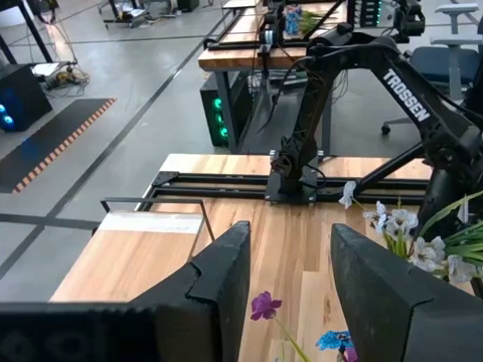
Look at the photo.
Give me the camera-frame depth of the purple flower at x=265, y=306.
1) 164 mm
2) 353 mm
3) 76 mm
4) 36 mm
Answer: 2
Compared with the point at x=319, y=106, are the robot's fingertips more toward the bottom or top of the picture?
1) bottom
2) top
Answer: 1
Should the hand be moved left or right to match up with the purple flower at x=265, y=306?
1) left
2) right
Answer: 1
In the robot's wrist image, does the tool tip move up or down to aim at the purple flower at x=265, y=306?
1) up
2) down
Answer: 2
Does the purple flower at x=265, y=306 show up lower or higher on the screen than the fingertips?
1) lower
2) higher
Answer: 1
